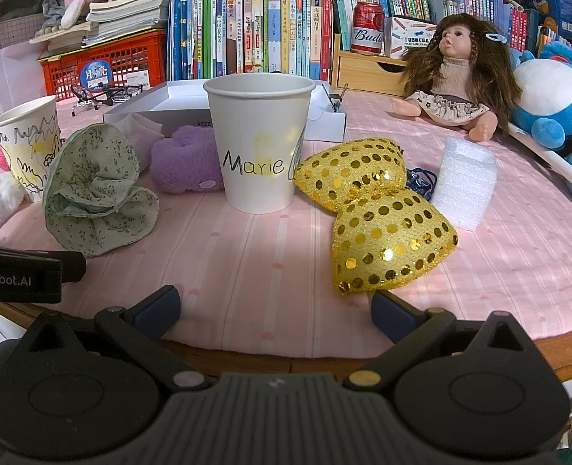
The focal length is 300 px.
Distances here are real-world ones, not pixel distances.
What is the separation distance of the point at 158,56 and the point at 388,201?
0.613m

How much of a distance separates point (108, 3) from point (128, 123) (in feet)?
1.708

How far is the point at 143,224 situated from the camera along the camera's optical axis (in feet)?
0.624

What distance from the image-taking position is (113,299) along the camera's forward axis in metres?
0.148

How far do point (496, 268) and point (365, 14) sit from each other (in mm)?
543

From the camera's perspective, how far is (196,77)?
590 mm

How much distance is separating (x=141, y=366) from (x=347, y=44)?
0.683 m

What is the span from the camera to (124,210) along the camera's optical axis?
18.4 cm

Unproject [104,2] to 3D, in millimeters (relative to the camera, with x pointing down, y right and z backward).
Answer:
(-542, -429, -460)

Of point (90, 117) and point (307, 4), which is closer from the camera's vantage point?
point (90, 117)

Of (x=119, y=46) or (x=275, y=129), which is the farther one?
(x=119, y=46)

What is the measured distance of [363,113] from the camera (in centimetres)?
44.4

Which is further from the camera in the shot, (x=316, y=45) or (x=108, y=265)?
(x=316, y=45)

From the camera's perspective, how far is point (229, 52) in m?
0.574

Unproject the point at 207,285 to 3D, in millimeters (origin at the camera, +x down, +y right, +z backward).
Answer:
(30, -43, -162)

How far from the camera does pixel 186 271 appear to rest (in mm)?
169

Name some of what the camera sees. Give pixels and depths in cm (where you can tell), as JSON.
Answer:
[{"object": "purple plush", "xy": [186, 160], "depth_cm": 22.2}, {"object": "green floral cloth", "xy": [94, 196], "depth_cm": 17.3}, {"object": "gold sequin bow", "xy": [378, 220], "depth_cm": 15.5}, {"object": "white foam block", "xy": [463, 180], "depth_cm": 19.2}, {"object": "doll", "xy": [455, 79], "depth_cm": 40.5}, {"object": "blue plush", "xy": [553, 95]}]

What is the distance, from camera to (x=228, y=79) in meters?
0.202
